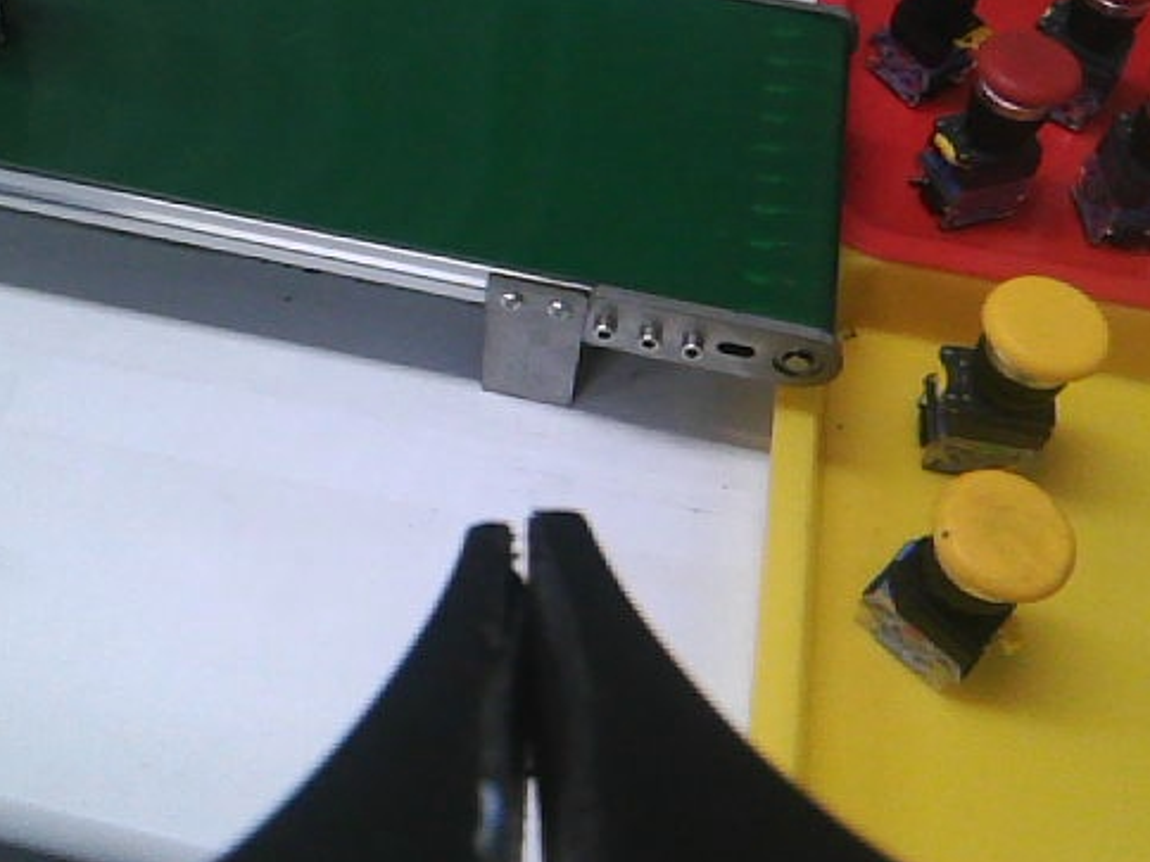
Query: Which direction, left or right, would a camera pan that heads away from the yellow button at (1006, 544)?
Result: left
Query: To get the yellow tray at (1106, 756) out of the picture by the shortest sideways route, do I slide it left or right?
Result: right
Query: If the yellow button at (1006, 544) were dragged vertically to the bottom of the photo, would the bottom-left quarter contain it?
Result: no
